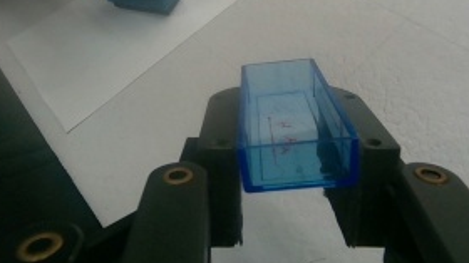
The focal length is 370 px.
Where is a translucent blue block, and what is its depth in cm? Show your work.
Pixel: (285, 153)
Endpoints: (240, 128), (348, 121)
Span in pixels = √((348 − 240)² + (128 − 121)²) = 108 px
True span ≈ 2.4 cm
Distance from the camera = focal length × true span / span in pixels = 370 × 2.4 / 108 = 8.2 cm
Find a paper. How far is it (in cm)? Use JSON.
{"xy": [97, 42], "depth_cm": 25.0}
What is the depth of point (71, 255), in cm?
5.5
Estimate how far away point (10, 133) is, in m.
0.22
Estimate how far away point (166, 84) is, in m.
0.22
